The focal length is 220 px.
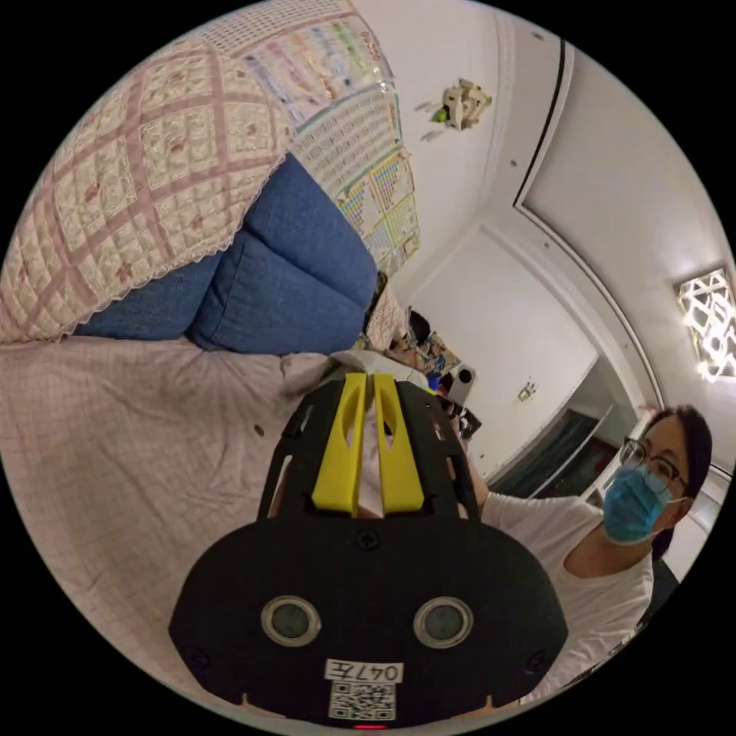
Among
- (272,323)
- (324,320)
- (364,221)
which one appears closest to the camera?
(272,323)

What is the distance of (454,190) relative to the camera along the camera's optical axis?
3902mm

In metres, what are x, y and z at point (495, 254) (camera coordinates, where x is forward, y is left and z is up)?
(5.837, -4.078, 4.052)

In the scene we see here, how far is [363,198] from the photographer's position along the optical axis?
8.834 feet

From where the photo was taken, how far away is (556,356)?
543.1 centimetres

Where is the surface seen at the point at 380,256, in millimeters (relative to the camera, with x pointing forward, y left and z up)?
(4317, -155, 2617)

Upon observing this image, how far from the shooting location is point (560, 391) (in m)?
5.423

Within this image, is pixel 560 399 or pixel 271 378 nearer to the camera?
pixel 271 378

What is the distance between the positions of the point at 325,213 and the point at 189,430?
188.0 cm

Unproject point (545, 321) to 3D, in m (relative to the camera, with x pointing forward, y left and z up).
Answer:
(5.506, -5.555, 1.743)

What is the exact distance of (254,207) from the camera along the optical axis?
0.994m

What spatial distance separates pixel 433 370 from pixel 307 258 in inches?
202.67

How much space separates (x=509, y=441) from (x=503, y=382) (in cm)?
197.4

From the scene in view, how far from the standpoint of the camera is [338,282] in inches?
88.22

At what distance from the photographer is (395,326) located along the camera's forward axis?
17.061 ft

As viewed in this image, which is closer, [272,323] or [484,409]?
[272,323]

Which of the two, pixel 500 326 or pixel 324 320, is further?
pixel 500 326

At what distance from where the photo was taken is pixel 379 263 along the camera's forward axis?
4484 mm

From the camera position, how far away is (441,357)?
20.364ft

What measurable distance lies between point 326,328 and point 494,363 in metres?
5.735

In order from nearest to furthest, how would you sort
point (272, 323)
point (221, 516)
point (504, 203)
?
point (221, 516) < point (272, 323) < point (504, 203)

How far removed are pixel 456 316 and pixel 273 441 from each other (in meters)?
6.475

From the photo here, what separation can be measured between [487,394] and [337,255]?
608.8 cm
